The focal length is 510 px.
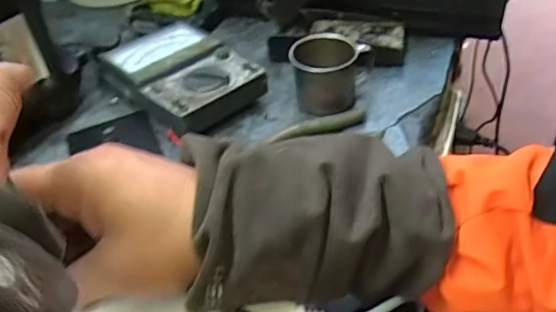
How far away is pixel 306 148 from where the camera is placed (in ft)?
1.006

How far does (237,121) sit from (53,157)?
194mm

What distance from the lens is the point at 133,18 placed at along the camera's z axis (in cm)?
70.8

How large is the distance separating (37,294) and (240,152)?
165 millimetres

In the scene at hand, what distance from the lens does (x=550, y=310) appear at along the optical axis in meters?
0.288

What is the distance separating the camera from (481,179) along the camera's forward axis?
0.984 feet

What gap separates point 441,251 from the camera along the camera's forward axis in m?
0.283

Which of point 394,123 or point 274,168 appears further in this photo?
point 394,123

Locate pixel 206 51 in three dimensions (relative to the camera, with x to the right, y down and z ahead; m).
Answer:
(-0.082, -0.120, 0.599)

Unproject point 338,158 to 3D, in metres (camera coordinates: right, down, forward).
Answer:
(0.035, 0.001, 0.291)

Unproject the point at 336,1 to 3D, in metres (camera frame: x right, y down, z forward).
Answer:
(0.075, -0.197, 0.655)

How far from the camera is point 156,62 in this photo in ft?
1.885

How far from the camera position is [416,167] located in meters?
0.309

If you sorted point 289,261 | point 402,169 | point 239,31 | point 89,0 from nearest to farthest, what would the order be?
point 289,261
point 402,169
point 239,31
point 89,0

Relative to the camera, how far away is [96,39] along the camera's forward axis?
2.414 ft

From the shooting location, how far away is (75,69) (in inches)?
22.15

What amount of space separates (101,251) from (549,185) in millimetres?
260

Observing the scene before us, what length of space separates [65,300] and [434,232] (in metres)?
0.203

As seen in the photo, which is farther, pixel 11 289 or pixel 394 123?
pixel 394 123

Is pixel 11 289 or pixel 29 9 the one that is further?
pixel 29 9

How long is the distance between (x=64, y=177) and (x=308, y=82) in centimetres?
33.2

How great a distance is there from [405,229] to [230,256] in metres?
0.097

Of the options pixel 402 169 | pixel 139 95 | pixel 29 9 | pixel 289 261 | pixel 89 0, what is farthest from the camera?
pixel 89 0
